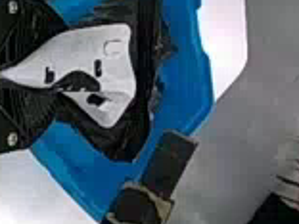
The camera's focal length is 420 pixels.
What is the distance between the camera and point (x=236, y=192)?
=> I'd say 391 cm.
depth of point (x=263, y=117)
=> Maybe 344 cm.
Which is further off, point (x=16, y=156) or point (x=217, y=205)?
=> Point (x=217, y=205) is further.
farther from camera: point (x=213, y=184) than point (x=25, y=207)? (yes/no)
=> yes
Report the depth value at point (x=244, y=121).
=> I'd say 314 cm.
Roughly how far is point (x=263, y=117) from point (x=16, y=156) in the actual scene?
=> I'd say 316 cm.
